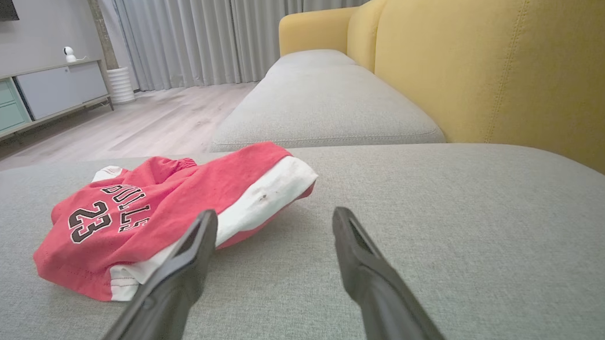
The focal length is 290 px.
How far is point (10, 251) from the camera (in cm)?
28.8
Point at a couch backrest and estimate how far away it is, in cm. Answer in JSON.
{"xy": [509, 48], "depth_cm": 47.2}
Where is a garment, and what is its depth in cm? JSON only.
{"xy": [122, 221], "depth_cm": 23.0}
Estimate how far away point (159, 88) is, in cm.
394.2
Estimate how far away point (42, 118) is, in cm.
213.8
